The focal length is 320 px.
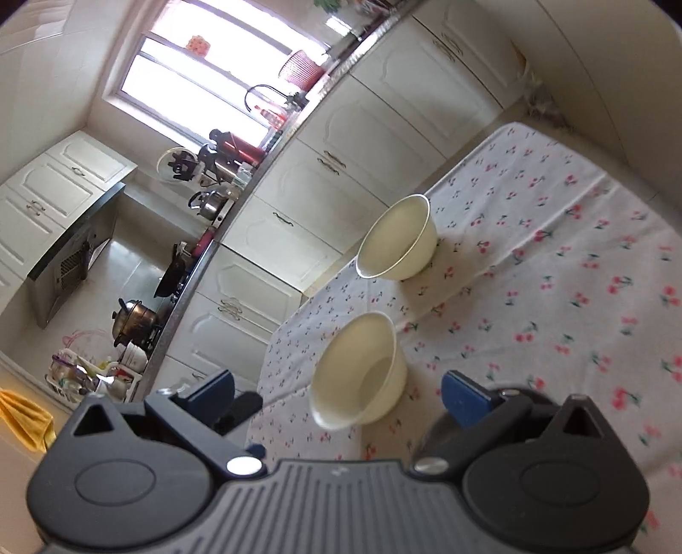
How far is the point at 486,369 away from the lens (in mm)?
197

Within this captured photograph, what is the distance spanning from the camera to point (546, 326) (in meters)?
0.172

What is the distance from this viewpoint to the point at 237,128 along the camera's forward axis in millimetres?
1771

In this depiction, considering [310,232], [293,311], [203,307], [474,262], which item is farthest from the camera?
[293,311]

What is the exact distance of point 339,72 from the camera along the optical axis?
1063 millimetres

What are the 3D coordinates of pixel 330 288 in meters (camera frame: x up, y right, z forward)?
(0.015, -0.015, 0.483)

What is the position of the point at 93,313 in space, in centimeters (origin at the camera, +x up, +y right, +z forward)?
(-8.3, -139.3, 140.0)

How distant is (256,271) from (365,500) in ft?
5.921

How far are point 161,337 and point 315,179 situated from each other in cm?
97.7

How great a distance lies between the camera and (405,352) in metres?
0.275

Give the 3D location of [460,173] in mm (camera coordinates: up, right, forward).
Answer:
(155, 148, 353)

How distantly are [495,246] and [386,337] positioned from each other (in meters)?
0.125

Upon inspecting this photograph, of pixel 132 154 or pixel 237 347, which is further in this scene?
pixel 132 154

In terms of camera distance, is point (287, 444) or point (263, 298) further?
point (263, 298)

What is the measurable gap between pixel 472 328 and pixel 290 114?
174.1 cm

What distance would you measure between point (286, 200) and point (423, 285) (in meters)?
1.315

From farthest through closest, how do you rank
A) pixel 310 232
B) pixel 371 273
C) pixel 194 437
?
pixel 310 232, pixel 371 273, pixel 194 437

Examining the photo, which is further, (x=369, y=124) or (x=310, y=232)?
(x=310, y=232)

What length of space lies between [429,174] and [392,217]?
1.141 metres

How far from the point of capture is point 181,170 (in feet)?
5.790

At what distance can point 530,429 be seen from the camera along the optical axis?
0.072 m

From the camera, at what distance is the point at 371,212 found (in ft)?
4.963

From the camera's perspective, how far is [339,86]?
108.9 cm
